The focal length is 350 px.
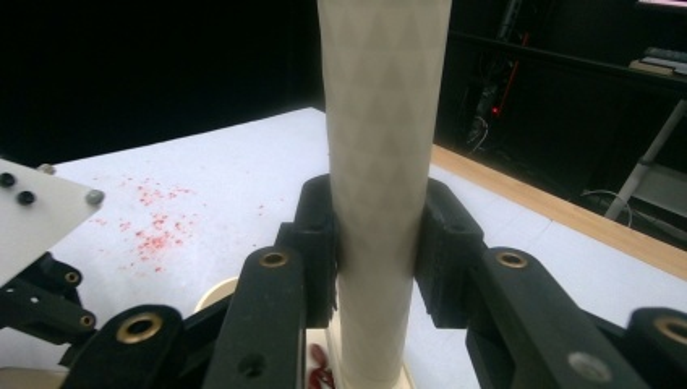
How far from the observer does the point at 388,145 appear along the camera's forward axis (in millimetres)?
73

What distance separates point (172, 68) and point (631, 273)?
3.223 feet

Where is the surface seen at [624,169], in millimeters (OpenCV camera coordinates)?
(1137, -105, 1402)

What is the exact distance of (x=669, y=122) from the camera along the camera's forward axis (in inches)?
46.68

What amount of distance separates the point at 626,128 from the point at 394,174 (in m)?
1.722

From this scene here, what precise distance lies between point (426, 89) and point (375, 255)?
41 millimetres

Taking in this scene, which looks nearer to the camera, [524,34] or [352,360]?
[352,360]

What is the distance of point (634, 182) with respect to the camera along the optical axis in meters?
1.286

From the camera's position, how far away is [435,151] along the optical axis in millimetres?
526

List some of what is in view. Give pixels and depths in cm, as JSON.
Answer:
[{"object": "upright cream cylinder", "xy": [381, 146], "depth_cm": 7.3}]

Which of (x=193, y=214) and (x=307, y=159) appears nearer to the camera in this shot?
(x=193, y=214)

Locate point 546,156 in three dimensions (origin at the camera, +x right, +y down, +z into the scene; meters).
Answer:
(0.985, -0.188, 1.681)

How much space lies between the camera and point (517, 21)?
1657 mm

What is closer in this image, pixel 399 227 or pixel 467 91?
pixel 399 227

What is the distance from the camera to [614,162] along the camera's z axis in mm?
1429

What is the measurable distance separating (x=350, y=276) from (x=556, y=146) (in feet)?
6.065

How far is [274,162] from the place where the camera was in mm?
421

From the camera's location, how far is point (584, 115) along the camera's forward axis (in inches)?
58.90
